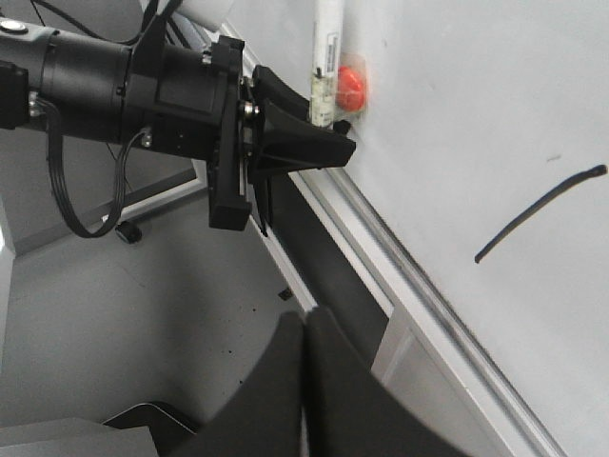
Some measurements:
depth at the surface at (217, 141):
25.6 centimetres
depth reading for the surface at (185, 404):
102.7 centimetres
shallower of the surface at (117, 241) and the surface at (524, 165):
The surface at (524, 165)
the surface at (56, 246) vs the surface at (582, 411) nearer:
The surface at (582, 411)
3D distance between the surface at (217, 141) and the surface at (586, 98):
17.4 centimetres
